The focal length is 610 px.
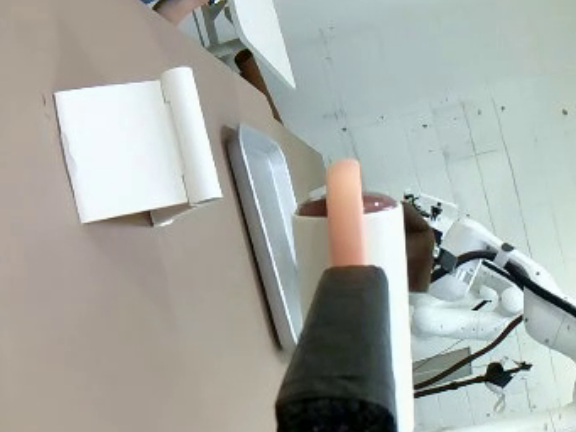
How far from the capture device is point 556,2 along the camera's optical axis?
12.092ft

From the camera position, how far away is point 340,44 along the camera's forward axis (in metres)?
4.064

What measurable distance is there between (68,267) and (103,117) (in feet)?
0.395

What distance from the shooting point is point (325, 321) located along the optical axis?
0.118 m

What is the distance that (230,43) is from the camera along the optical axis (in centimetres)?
148.0

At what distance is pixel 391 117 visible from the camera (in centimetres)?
398.3

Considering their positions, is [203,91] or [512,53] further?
[512,53]

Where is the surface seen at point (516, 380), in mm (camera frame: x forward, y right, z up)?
(3670, 1475, -1036)

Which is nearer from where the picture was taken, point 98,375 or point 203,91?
point 98,375

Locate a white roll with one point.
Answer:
[384,291]

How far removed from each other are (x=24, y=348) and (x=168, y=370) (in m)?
0.190

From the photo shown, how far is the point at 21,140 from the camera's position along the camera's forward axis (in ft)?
1.244

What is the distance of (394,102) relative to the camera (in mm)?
3981

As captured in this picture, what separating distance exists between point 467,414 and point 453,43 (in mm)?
2413

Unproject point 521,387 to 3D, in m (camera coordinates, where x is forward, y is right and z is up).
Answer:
(3.661, 1.511, -1.081)

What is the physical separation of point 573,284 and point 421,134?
1.390 metres

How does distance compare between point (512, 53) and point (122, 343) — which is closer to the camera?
point (122, 343)

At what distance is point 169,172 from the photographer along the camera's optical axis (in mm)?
466
